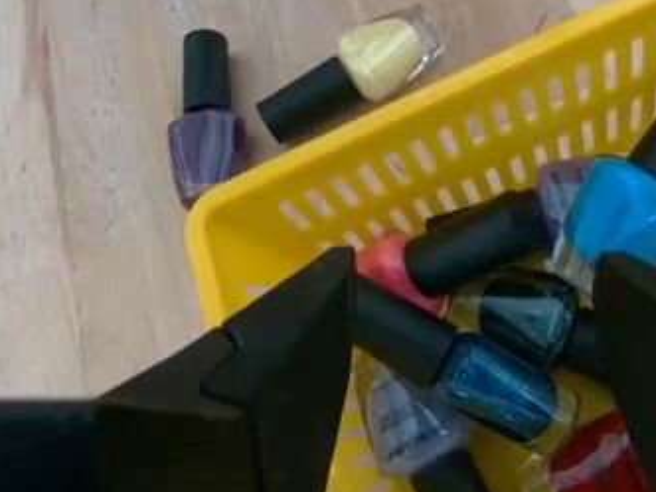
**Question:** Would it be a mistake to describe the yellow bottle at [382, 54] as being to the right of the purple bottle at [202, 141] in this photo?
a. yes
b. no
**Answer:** b

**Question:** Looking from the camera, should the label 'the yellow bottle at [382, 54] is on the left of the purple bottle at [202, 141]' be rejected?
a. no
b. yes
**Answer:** b

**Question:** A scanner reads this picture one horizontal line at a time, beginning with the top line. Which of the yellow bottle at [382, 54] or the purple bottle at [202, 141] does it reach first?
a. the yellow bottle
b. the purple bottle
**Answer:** a

